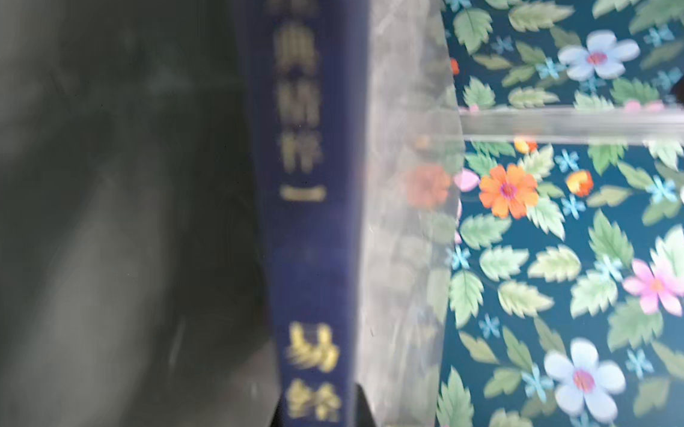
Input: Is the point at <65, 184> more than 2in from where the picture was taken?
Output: yes
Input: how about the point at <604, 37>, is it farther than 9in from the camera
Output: yes
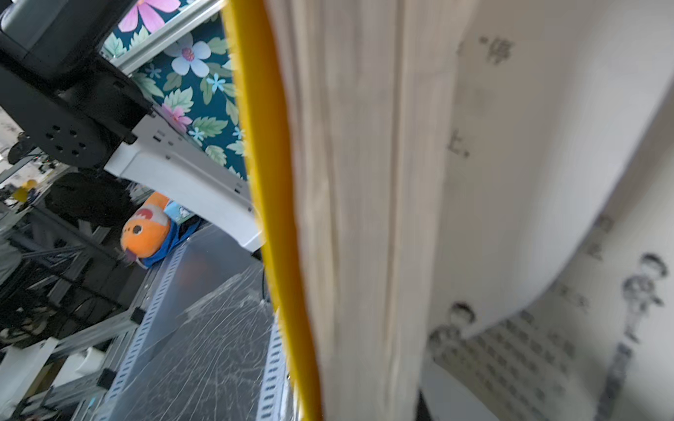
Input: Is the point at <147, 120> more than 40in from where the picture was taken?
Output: no
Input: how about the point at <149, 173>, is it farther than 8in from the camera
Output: yes
